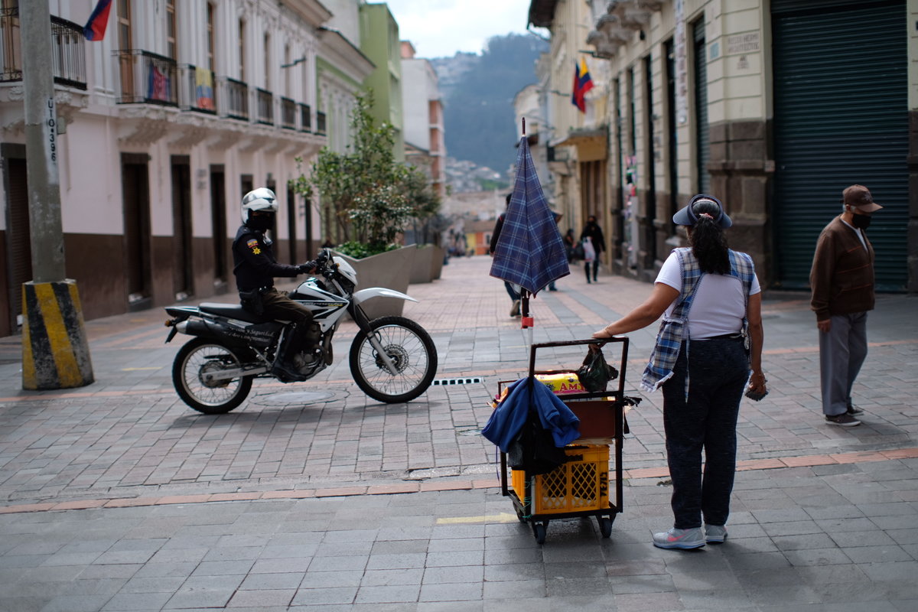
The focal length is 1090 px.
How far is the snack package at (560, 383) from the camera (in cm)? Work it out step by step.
Edges: (534, 376), (585, 390)
Actual size ≈ 25.7 cm
Apparent size = √((585 − 534)² + (390 − 376)²) = 53 px
Distance from the camera = focal length × actual size / apparent size = 1090 × 25.7 / 53 = 528.5 cm
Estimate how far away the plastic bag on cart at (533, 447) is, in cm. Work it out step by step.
Edges: (528, 412), (565, 462)
Actual size ≈ 29.2 cm
Apparent size = √((565 − 528)² + (462 − 412)²) = 62 px
Distance from the camera = focal length × actual size / apparent size = 1090 × 29.2 / 62 = 513.4 cm
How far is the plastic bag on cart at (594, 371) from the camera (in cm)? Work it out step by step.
Edges: (589, 345), (615, 379)
Actual size ≈ 20.2 cm
Apparent size = √((615 − 589)² + (379 − 345)²) = 43 px
Distance from the camera = focal length × actual size / apparent size = 1090 × 20.2 / 43 = 512.0 cm
